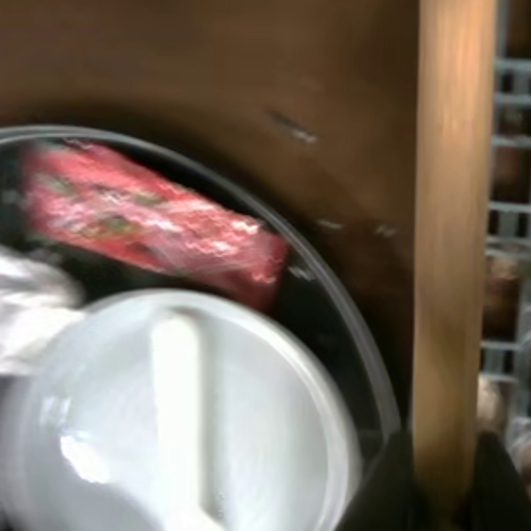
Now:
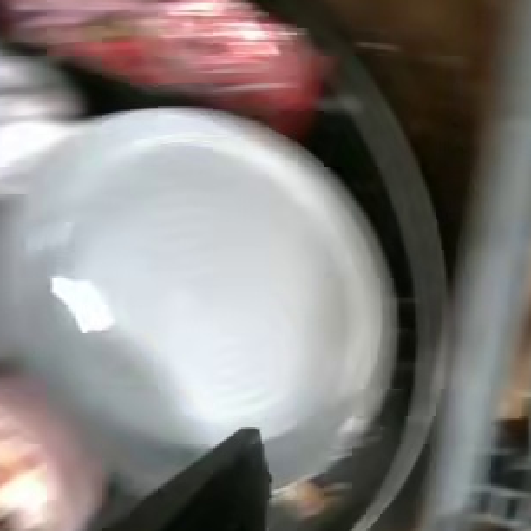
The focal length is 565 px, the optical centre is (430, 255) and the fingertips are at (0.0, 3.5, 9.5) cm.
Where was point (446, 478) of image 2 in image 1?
out of view
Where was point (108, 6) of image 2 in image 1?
[110, 209]
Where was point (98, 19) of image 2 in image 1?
[102, 220]
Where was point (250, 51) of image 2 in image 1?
[222, 240]
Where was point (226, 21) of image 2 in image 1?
[202, 218]
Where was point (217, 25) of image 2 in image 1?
[196, 221]
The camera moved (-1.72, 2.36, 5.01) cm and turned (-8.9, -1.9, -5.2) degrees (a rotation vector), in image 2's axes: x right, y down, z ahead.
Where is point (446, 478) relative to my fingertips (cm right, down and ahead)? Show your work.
Match in image 1: out of view, so can't triangulate
Estimated depth ≈ 18.6 cm
Right of the camera = (x − centre x) × depth ÷ focal length = (446 − 430) × 18.6 ÷ 565 = 0.5 cm
Down from the camera = (y − centre y) × depth ÷ focal length = (478 − 255) × 18.6 ÷ 565 = 7.3 cm
From the fingertips = (right, down, depth) − fingertips = (0.5, 7.3, 18.6) − (0.0, 3.5, 9.5) = (0.5, 3.8, 9.1) cm
Is that point where the fingertips would close? no
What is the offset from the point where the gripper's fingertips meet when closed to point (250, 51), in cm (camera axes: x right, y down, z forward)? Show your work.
Match in image 1: (222, 240)
Lens distortion: small
Corrected for the turn = (222, 240) rotated by (8.9, 1.9, 5.2) degrees = (246, 134)
Shift in y = 134 − 51 = 83 px
Pixels from centre = 134 − 255 = -121 px
Depth = (focal length × move down − pixels from centre × move ahead) ÷ shift = (565 × 2.36 − (-121) × 5.01) ÷ 83 = (1333.4 − (-606.21)) ÷ 83 = 1939.61 ÷ 83 = 23.4 cm
Right of the camera = (x − centre x) × depth ÷ focal length = (250 − 430) × 23.4 ÷ 565 = -7.5 cm
Down from the camera = (y − centre y) × depth ÷ focal length = (51 − 255) × 23.4 ÷ 565 = -8.4 cm
From the fingertips = (right, down, depth) − fingertips = (-7.5, -8.4, 23.4) − (0.0, 3.5, 9.5) = (-7.5, -11.9, 13.9) cm
Is that point where the fingertips would close? no
